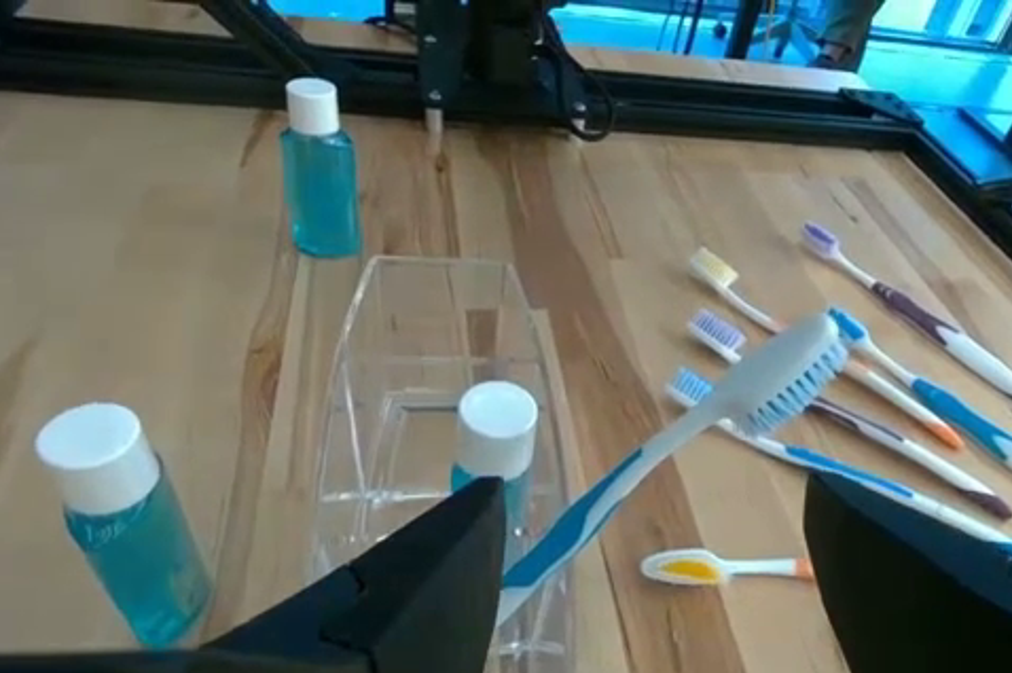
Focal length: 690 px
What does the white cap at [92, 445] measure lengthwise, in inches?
1.1 inches
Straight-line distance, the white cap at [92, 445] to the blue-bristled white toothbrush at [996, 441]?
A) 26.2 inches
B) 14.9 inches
B
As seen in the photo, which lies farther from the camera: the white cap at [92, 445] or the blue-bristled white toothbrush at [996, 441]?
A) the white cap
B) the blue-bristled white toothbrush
B
